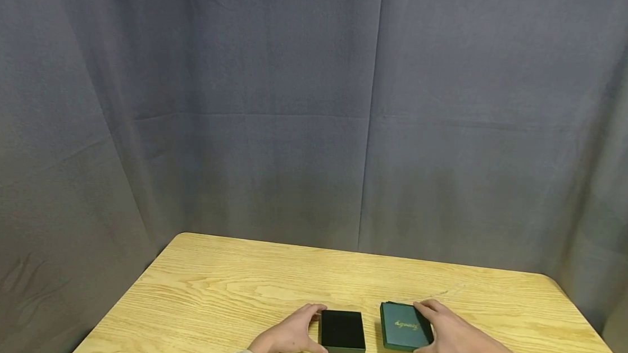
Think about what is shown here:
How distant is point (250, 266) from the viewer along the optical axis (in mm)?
696

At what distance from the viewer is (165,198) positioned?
71.5 centimetres

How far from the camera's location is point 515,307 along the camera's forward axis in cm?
63.0

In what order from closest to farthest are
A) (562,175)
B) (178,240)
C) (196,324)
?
(196,324) < (562,175) < (178,240)

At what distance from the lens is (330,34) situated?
0.522m

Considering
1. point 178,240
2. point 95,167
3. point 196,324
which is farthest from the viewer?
point 178,240

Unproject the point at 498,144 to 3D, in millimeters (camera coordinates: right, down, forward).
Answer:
(373, -71, 594)

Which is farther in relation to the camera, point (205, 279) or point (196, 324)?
point (205, 279)

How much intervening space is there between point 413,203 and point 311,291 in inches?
12.88

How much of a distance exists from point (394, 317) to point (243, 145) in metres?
0.498

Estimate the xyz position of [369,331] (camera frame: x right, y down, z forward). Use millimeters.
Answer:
(108, 335, 553)

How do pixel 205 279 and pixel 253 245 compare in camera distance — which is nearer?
pixel 205 279

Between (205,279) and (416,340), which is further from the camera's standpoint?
(205,279)

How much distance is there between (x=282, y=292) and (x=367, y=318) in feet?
0.627

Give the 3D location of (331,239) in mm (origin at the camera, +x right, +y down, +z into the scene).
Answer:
(46, 187, 752)

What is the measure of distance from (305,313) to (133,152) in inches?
19.94

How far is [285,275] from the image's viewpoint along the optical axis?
2.206 ft

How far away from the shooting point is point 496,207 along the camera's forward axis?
652 millimetres

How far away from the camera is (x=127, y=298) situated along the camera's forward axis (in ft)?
1.945

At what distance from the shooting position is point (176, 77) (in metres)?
0.581

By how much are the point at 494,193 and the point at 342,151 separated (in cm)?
34.9

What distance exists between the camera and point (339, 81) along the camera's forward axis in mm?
557

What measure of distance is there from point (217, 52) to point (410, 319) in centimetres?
67.1
